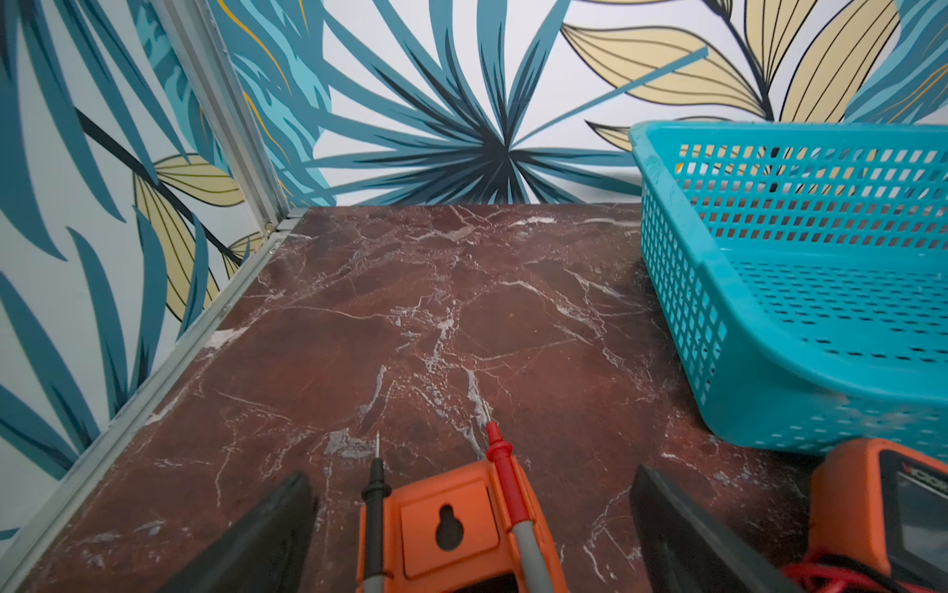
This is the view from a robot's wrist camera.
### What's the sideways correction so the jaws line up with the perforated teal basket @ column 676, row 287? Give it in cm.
14 cm right

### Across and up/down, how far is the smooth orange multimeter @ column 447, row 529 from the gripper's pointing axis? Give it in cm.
1 cm left, 6 cm down

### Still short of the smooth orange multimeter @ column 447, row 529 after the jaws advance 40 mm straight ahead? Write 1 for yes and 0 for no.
0

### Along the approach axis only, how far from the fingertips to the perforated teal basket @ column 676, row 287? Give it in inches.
5 in

